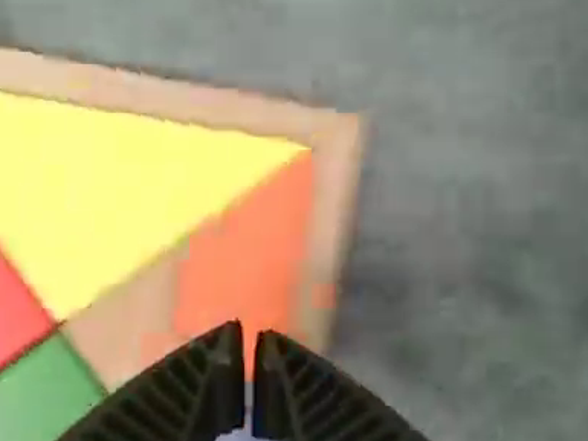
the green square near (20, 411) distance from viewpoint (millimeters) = 153
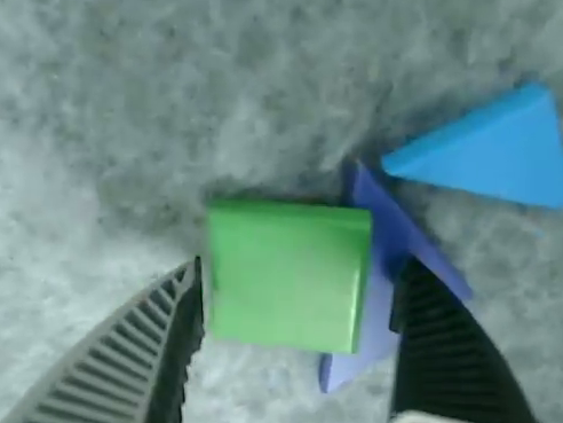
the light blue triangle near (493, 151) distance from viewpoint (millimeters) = 111
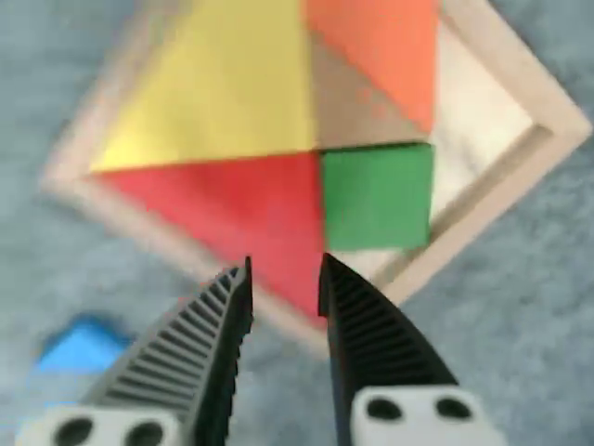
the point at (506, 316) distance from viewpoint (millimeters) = 163
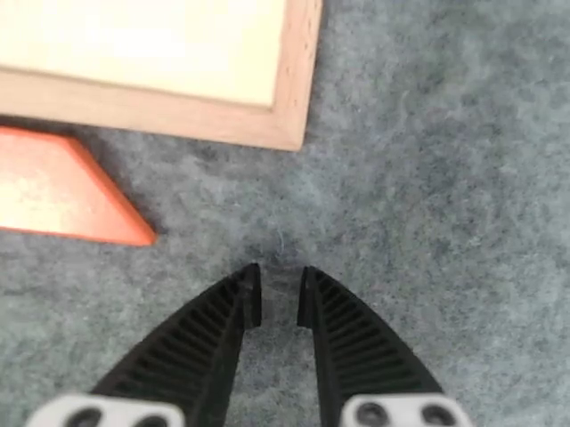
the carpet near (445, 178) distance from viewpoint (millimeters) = 127
